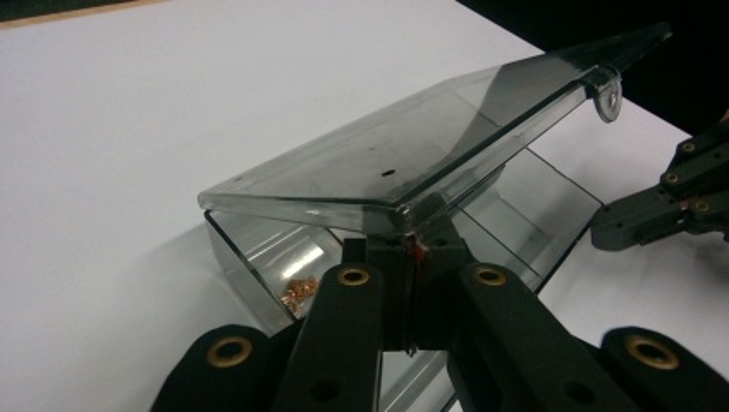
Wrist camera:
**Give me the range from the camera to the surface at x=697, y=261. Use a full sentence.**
The camera sees the surface at x=697, y=261 at a depth of 27.1 cm.

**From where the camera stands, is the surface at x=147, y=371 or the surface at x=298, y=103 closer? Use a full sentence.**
Comparing how far the surface at x=147, y=371 and the surface at x=298, y=103 are from the camera, the nearer is the surface at x=147, y=371.

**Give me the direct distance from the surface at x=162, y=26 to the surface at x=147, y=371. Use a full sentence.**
The distance separating the surface at x=162, y=26 and the surface at x=147, y=371 is roughly 28.8 cm.

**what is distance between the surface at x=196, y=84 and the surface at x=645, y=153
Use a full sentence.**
The direct distance between the surface at x=196, y=84 and the surface at x=645, y=153 works out to 40.1 cm.

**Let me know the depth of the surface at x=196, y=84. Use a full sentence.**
The distance from the camera to the surface at x=196, y=84 is 27.9 cm.

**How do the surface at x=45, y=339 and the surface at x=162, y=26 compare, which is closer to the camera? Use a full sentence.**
In the depth comparison of the surface at x=45, y=339 and the surface at x=162, y=26, the closer one is the surface at x=45, y=339.

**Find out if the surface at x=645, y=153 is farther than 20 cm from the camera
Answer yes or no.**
Yes

